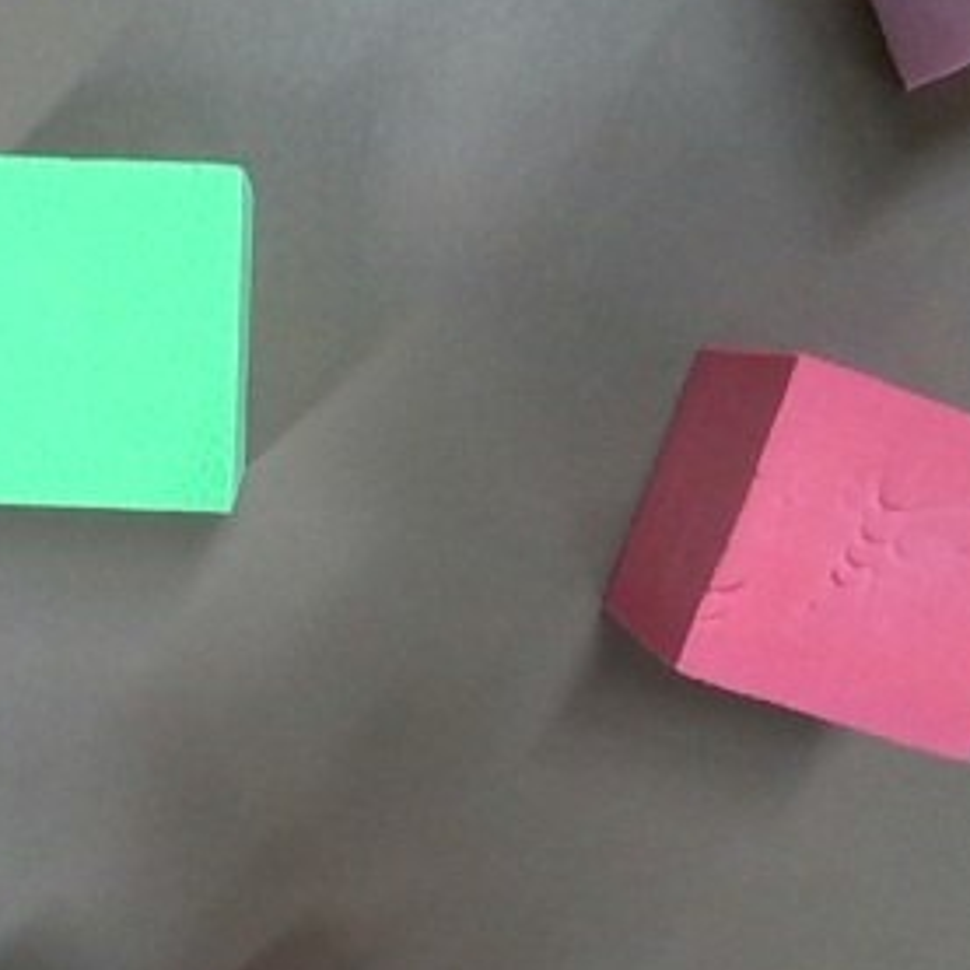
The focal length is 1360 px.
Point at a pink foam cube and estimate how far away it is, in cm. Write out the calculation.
Pixel: (842, 548)
Edge pixels: (793, 704), (902, 390)
Size in the image = √((902 − 793)² + (704 − 390)²) = 332 px
True size ≈ 6.0 cm
Depth = focal length × true size / size in the image = 1360 × 6.0 / 332 = 24.6 cm
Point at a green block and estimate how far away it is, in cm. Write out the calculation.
Pixel: (71, 288)
Edge pixels: (63, 507), (75, 161)
Size in the image = √((75 − 63)² + (507 − 161)²) = 346 px
True size ≈ 6.0 cm
Depth = focal length × true size / size in the image = 1360 × 6.0 / 346 = 23.6 cm
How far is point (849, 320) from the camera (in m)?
0.296
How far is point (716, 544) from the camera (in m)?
0.252
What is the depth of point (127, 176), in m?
0.231
